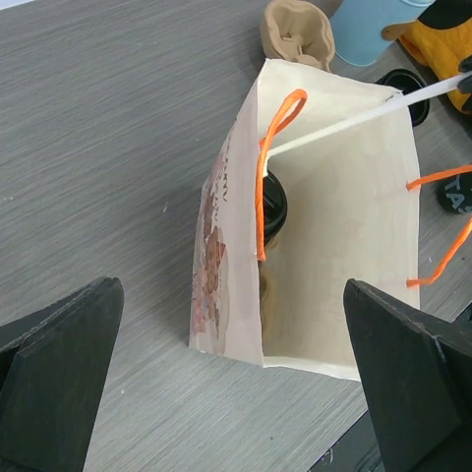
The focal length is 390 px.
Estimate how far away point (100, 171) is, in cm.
48.3
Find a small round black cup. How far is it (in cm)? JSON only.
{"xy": [275, 202], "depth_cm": 41.6}
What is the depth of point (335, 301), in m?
0.369
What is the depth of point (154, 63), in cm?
54.0
